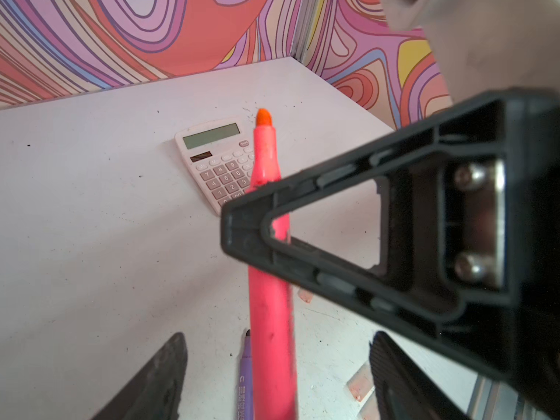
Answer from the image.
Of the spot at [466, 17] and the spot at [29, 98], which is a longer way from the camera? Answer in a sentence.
It's the spot at [29, 98].

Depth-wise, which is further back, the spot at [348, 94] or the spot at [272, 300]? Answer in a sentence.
That would be the spot at [348, 94].

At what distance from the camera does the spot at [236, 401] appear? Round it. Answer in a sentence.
It's about 24 centimetres away.

